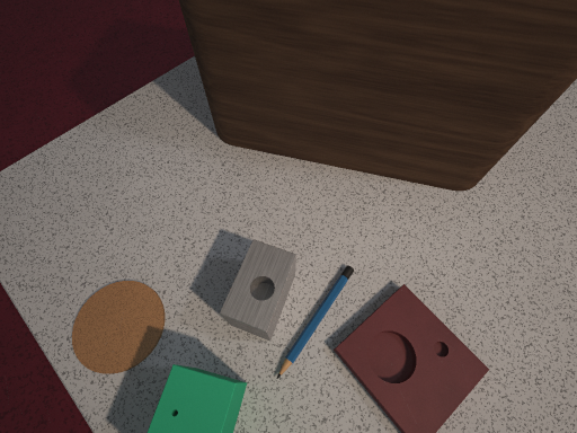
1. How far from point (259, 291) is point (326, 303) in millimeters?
71 mm
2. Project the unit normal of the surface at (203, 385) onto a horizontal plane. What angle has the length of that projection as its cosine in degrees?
90 deg
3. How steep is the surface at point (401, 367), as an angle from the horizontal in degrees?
0 deg
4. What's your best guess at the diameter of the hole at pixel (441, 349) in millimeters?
13 mm
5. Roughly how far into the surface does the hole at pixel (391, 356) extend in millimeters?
9 mm
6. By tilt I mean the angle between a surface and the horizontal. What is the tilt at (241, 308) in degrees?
0 deg
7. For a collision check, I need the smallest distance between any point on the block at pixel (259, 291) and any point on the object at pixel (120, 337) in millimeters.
65 mm
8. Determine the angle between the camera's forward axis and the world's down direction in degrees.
27 deg
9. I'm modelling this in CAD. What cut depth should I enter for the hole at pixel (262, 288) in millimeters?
21 mm
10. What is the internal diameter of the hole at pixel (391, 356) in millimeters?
44 mm
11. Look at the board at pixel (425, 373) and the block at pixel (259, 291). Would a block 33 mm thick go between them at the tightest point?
yes
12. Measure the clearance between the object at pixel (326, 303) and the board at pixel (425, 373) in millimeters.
23 mm
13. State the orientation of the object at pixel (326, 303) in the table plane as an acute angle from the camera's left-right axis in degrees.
54 deg
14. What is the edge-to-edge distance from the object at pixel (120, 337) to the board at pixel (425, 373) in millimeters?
164 mm
